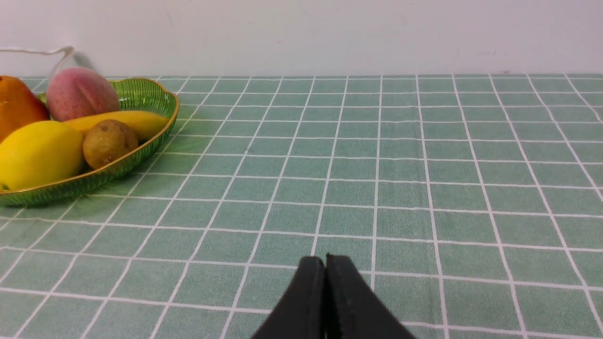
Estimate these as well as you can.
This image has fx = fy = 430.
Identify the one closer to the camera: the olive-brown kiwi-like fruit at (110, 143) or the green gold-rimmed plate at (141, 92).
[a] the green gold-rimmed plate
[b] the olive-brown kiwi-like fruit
b
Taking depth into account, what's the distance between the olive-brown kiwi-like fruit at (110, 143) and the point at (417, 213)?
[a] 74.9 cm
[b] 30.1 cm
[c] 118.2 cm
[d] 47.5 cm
b
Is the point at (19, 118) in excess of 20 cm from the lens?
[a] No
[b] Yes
b
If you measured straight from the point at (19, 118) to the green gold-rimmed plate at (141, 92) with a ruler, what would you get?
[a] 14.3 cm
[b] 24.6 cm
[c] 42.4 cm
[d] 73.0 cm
a
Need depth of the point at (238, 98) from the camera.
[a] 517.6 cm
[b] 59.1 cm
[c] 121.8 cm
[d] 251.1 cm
b
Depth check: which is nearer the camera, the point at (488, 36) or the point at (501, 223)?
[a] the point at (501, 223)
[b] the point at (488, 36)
a
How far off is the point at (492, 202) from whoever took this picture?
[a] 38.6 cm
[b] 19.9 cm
a
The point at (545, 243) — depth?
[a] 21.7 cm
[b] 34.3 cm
b
